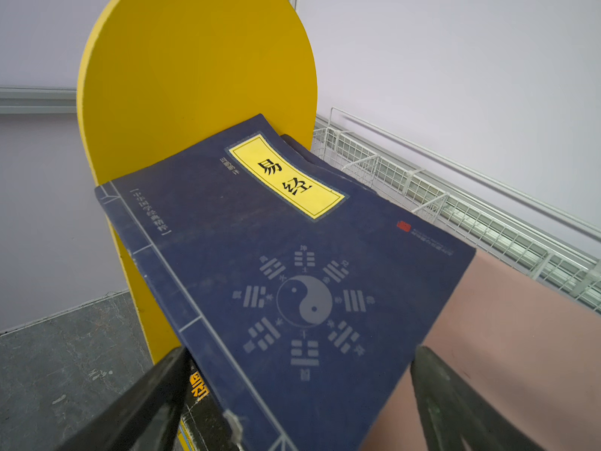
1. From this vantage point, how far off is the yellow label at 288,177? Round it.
~7 in.
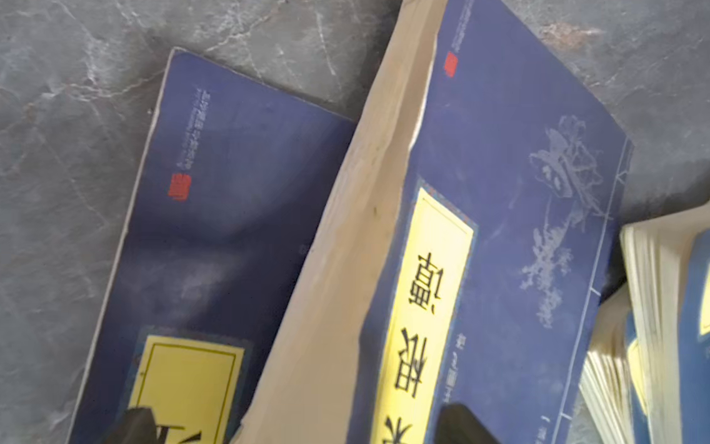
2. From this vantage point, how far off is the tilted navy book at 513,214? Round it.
~6 in.
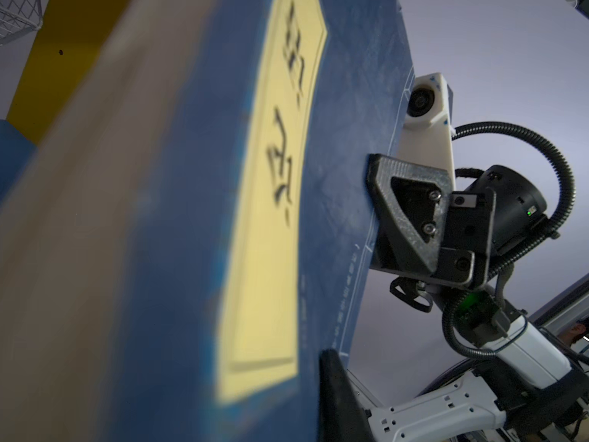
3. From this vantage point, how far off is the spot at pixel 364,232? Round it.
~5 in.
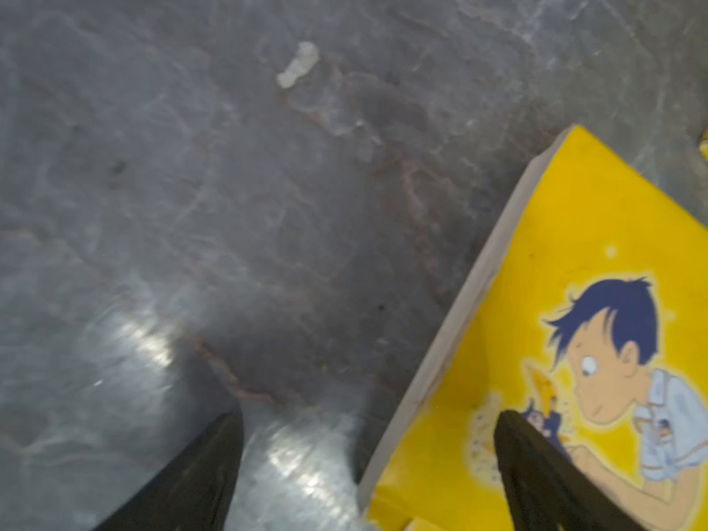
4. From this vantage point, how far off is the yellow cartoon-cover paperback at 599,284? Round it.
~4 in.
